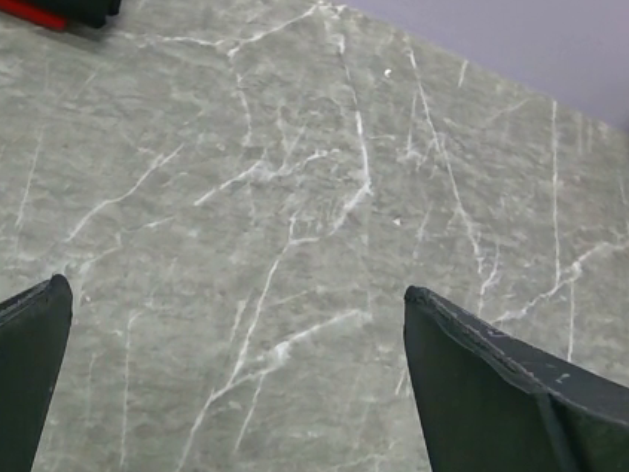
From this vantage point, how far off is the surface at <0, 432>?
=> 4.2 inches.
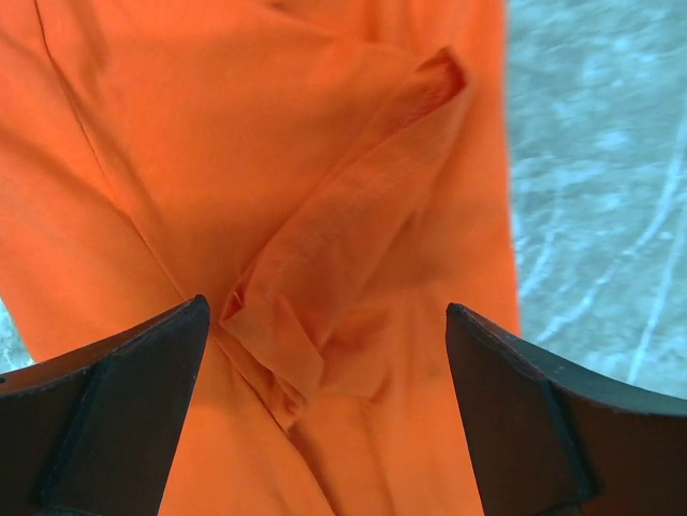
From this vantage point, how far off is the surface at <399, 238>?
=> 7.8 inches.
